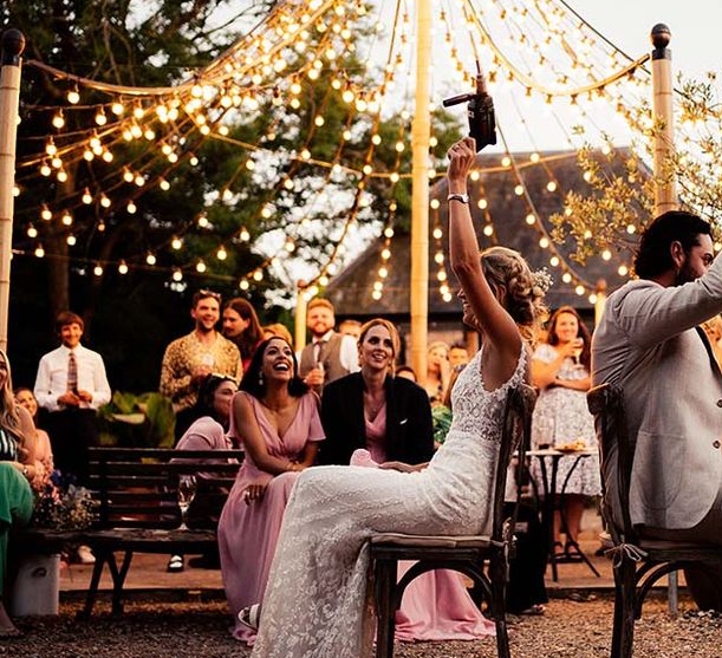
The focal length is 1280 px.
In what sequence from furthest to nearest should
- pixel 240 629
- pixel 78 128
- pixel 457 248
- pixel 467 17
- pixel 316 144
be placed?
pixel 316 144 → pixel 78 128 → pixel 467 17 → pixel 240 629 → pixel 457 248

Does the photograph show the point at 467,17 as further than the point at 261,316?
No

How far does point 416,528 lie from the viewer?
13.9 ft

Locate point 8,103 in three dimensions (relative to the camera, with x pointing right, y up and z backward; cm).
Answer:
(-218, 140, -806)

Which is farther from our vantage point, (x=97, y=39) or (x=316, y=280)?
(x=97, y=39)

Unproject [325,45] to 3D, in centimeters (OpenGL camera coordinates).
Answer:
(-29, 236, -1073)

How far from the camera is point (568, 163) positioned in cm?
2495

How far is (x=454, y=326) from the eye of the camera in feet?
78.4

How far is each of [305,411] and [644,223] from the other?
88.9 inches

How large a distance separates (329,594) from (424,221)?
21.2 ft

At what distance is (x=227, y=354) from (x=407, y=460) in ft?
9.83

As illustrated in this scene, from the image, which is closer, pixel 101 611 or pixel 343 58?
pixel 101 611

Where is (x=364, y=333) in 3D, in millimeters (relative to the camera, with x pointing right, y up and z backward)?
(19, -25, -6710)

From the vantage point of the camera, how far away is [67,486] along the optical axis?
7.29 metres

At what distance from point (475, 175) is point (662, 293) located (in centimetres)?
1150

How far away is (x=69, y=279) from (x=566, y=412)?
1503cm

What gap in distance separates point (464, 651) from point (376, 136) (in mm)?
6806

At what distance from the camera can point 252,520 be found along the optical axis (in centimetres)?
651

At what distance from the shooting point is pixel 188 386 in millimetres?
9111

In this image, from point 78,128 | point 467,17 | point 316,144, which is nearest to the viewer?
point 467,17

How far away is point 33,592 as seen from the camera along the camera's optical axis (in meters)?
6.94

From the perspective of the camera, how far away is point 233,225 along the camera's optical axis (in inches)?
907

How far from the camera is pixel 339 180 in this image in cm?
2681
